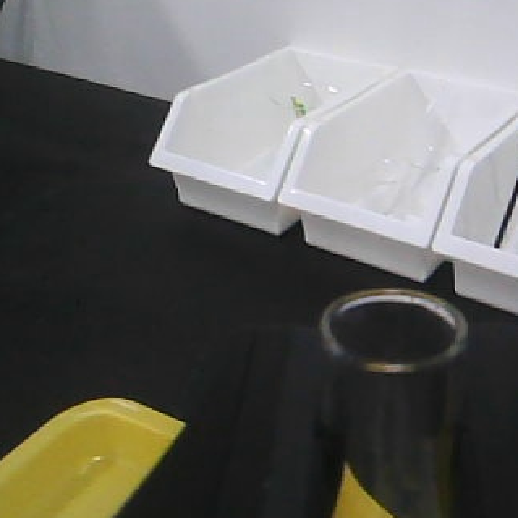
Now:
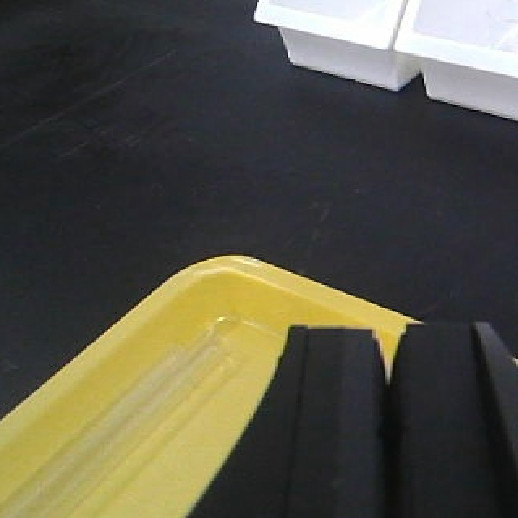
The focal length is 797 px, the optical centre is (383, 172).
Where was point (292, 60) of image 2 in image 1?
[182, 201]
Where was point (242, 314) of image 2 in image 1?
[117, 454]
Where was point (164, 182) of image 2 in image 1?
[49, 318]
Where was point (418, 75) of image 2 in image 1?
[298, 222]
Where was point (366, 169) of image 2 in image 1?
[245, 312]
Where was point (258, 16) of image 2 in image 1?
[153, 161]
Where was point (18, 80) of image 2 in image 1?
out of view
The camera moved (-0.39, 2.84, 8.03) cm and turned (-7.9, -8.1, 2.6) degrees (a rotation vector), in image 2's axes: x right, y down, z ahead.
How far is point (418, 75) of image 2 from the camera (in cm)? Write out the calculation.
Same point in image 1: (298, 222)
Lens distortion: small
Corrected for the turn = (298, 222) rotated by (7.9, 8.1, -2.6) degrees = (411, 113)
Parallax in y = 113 − 75 = 38 px
Pixels from centre = 113 − 172 = -59 px
Depth = (focal length × move down − pixels from centre × move ahead) ÷ parallax = (797 × 2.84 − (-59) × 8.03) ÷ 38 = (2263.48 − (-473.77)) ÷ 38 = 2737.25 ÷ 38 = 72.0 cm
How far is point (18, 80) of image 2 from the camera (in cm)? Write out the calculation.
Same point in image 1: out of view, so can't triangulate
Depth ≈ 81.9 cm
